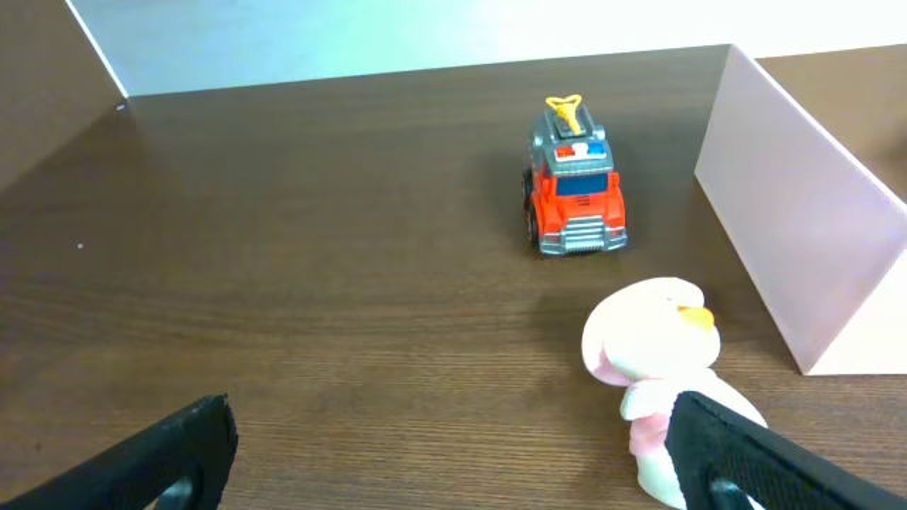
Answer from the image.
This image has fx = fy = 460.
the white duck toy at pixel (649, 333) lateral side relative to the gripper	Right
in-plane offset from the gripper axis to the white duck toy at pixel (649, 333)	Right by 9 cm / down by 5 cm
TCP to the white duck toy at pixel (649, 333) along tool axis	11 cm
